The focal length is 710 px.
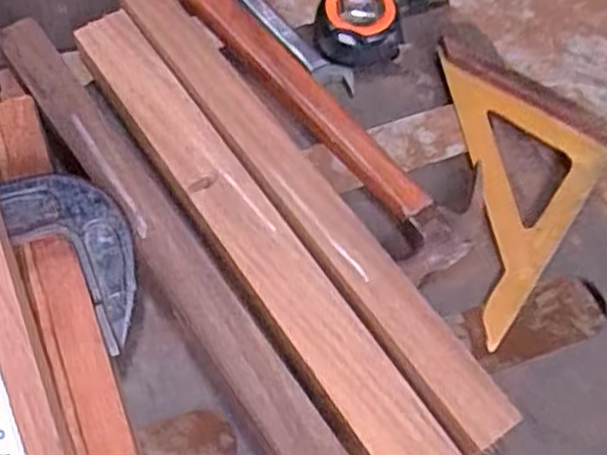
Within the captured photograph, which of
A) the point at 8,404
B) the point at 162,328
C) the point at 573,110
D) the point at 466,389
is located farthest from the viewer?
the point at 573,110

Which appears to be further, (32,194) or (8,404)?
(32,194)

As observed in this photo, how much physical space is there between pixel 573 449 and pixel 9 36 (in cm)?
44.7

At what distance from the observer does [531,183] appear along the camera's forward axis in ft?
1.63

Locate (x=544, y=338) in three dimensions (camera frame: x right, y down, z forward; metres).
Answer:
(0.148, 0.069, 0.452)

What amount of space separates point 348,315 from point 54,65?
0.25 meters

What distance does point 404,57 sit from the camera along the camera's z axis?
522 millimetres

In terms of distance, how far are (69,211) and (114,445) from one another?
133 millimetres

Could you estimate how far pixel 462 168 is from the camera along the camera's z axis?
19.79 inches

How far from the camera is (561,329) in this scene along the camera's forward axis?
455 millimetres

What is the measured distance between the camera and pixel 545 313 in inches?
18.01

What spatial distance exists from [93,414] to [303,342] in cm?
12.1

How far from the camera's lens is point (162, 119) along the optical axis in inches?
18.51

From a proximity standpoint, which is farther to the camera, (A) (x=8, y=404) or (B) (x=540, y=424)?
(B) (x=540, y=424)

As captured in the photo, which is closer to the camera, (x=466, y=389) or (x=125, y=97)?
(x=466, y=389)

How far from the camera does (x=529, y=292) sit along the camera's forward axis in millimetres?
460

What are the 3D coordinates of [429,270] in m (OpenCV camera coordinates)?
(0.078, 0.027, 0.453)

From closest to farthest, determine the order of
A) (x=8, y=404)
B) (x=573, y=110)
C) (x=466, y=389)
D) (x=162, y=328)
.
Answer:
(x=8, y=404) < (x=466, y=389) < (x=162, y=328) < (x=573, y=110)

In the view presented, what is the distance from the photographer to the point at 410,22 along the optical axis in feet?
1.81

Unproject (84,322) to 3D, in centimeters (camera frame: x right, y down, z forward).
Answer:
(-12.2, 5.3, 39.2)

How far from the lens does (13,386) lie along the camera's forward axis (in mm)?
326

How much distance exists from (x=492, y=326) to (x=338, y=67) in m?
0.21

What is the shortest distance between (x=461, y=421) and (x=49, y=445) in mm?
214
